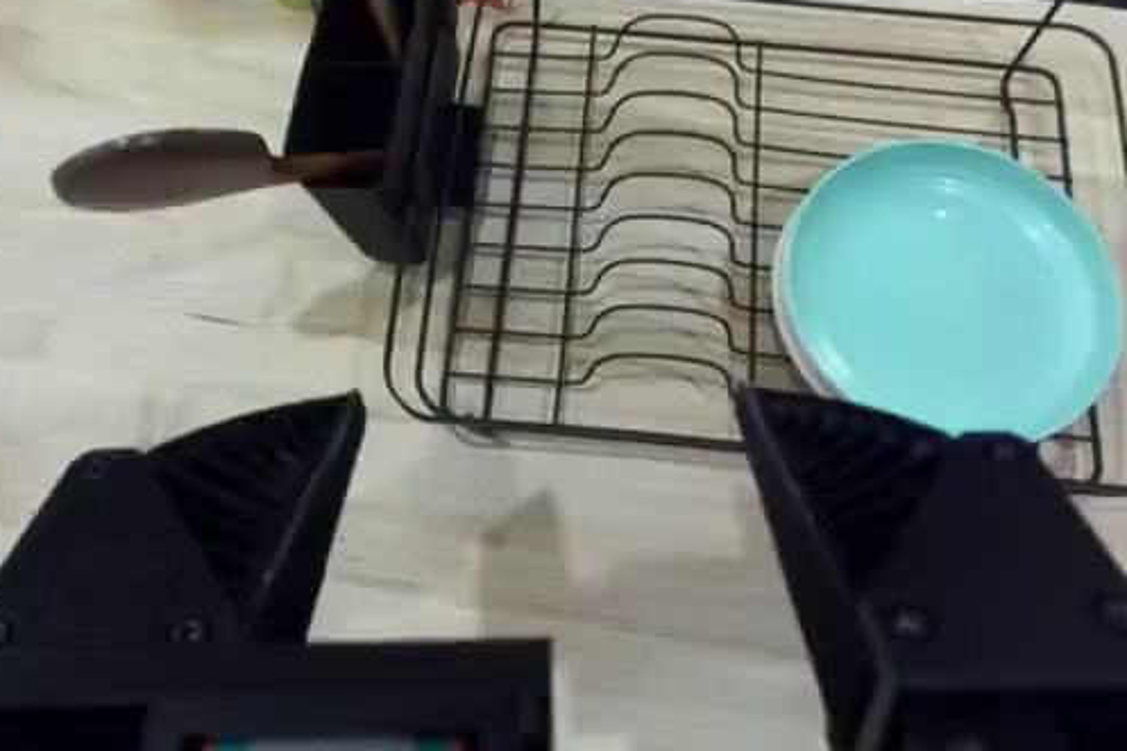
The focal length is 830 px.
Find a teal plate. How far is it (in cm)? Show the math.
Pixel: (948, 277)
Edges: (786, 232), (1120, 340)
Size in pixels = sqrt((1120 - 786)**2 + (340 - 232)**2) = 351 px
Actual size ~ 18.0 cm
Depth = focal length * actual size / size in pixels = 830 * 18.0 / 351 = 42.6 cm
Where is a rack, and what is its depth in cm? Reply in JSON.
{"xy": [661, 107], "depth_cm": 54.7}
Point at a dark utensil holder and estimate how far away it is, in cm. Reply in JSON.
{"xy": [370, 105], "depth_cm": 46.1}
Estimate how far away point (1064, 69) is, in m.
0.556
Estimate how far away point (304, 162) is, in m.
0.377
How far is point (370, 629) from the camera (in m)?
0.446
